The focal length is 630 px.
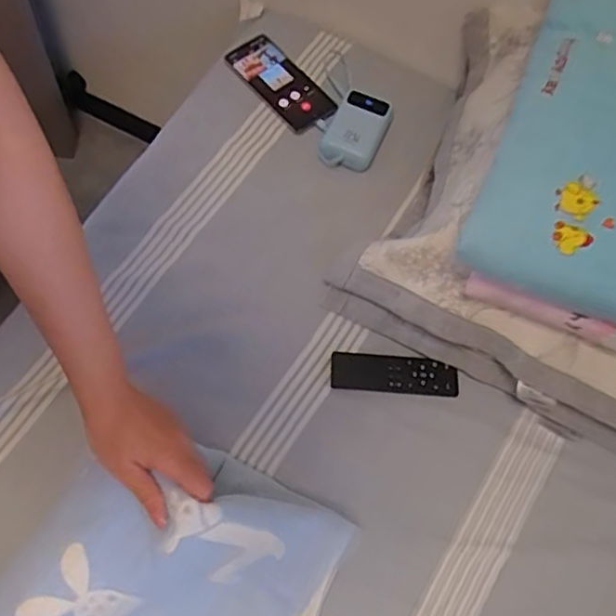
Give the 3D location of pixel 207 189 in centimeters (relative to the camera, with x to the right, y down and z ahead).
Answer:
(-12.6, -14.8, 78.6)

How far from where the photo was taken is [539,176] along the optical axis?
1.729 ft

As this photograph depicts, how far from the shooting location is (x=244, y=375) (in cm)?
69.2

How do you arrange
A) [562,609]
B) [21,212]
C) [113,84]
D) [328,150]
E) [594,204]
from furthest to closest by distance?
[113,84] > [328,150] > [562,609] > [594,204] > [21,212]

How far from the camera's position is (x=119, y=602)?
0.492 metres

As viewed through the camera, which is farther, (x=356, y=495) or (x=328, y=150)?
(x=328, y=150)

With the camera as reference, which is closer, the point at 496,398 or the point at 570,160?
the point at 570,160

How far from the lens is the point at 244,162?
80.8 cm

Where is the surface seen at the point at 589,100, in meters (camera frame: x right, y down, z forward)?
(0.237, -0.175, 0.552)

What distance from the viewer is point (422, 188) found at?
0.813m

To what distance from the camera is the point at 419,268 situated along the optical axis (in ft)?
2.169

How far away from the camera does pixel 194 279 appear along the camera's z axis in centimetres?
74.8

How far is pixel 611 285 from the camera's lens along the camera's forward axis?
0.514m

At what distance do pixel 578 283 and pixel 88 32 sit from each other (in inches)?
38.38

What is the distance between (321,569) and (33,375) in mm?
361

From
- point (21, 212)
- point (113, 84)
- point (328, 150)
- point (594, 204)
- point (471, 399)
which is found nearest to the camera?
point (21, 212)

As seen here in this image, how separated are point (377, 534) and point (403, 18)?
58.5 cm

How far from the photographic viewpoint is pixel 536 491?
662 millimetres

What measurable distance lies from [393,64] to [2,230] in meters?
0.639

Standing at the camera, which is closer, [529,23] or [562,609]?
[562,609]

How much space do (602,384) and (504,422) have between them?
106mm

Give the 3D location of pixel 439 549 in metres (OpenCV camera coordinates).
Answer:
(0.128, 0.237, 0.625)

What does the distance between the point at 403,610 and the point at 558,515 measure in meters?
0.186
